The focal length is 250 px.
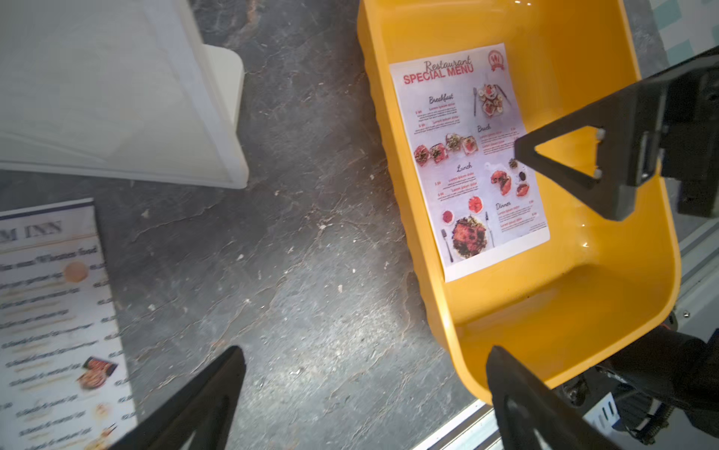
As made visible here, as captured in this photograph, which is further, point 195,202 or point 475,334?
point 475,334

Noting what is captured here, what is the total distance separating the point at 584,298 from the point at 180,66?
14.27 inches

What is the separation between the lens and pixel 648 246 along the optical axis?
0.24 m

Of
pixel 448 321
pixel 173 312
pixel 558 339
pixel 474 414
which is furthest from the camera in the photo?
pixel 474 414

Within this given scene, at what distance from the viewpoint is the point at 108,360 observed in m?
0.18

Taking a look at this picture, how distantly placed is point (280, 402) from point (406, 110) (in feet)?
0.90

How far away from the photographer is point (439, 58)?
0.846 ft

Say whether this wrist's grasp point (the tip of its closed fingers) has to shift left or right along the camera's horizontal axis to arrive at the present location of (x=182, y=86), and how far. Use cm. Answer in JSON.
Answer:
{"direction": "left", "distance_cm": 7.9}

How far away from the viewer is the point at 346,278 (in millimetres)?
231

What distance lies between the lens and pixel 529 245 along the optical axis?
0.28m

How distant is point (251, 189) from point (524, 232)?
0.922 feet

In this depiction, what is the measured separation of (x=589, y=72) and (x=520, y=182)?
0.406ft

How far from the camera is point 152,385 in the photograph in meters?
0.19

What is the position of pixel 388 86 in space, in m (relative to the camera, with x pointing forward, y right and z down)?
(0.173, 0.018, -0.085)

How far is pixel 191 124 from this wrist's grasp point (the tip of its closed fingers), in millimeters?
137

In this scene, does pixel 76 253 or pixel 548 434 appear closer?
pixel 548 434

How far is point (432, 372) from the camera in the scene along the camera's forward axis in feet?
0.81

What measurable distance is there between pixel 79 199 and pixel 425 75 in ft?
1.01

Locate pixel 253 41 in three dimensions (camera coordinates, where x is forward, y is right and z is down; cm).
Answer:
(21.9, -9.5, -14.4)

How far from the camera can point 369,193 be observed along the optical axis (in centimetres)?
23.9

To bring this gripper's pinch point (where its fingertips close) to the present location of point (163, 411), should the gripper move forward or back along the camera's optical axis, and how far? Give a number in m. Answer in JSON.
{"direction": "back", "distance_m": 0.031}

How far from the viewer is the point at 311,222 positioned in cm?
22.5

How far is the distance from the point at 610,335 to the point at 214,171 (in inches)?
13.58

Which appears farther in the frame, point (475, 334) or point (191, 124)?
point (475, 334)

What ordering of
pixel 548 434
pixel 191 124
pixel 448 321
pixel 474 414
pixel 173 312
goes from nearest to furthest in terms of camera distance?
pixel 548 434
pixel 191 124
pixel 448 321
pixel 173 312
pixel 474 414

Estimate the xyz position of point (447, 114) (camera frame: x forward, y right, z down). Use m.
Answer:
(0.258, 0.087, -0.099)

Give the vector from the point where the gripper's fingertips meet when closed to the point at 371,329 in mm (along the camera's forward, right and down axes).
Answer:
(139, 8, 47)
